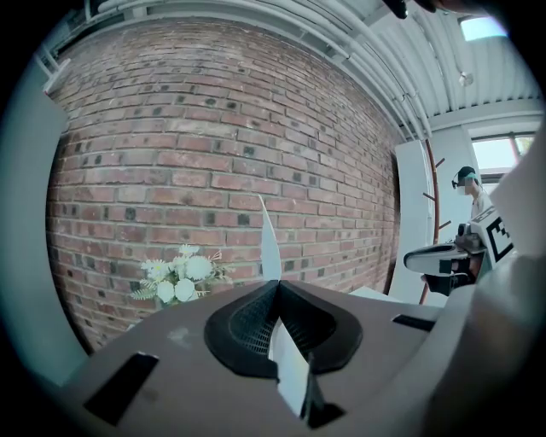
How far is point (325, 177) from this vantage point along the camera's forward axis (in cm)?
55.3

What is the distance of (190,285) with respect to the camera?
8.49 inches

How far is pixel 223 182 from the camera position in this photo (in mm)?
377

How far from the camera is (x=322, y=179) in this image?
0.547 meters

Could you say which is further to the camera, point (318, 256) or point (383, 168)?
point (383, 168)

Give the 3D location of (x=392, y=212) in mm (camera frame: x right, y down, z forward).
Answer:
(1061, -49, 923)

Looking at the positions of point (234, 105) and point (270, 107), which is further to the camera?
point (270, 107)

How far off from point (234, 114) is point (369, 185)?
0.860 meters

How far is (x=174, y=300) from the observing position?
200 millimetres

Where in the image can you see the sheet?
(270,243)

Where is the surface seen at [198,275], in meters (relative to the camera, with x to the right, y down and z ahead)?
(-0.178, 0.135, 0.260)

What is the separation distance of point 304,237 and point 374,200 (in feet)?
2.113

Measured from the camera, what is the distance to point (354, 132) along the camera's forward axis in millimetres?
666

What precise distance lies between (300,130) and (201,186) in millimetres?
461

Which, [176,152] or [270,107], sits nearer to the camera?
[176,152]

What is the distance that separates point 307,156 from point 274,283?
0.533 meters

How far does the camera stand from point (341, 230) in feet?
1.996

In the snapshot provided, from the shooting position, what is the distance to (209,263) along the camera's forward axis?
0.963 feet
